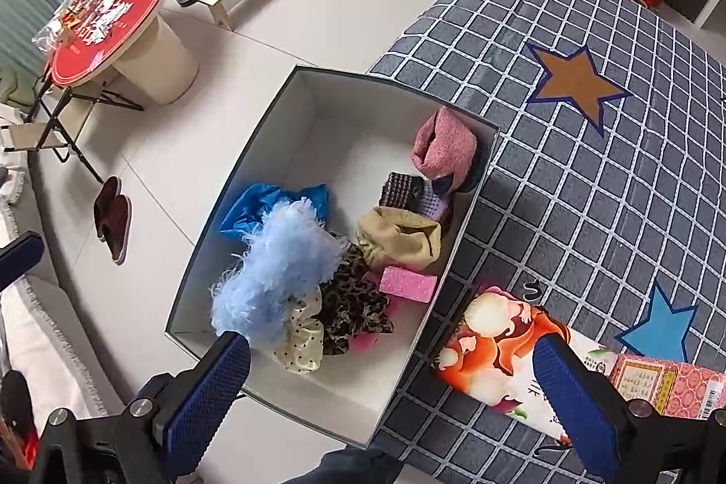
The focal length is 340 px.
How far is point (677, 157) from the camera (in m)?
0.327
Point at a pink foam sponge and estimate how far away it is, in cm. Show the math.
Pixel: (398, 281)
Edge pixels: (382, 277), (434, 291)
Apparent size = √((434 − 382)² + (291 − 277)²) = 54 px
Actual size ≈ 4.3 cm
Depth = focal length × actual size ÷ apparent size = 340 × 4.3 ÷ 54 = 27.1 cm
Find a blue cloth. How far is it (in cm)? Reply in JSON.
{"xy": [246, 213], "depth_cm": 26.8}
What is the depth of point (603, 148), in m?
0.344
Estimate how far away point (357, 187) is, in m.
0.357
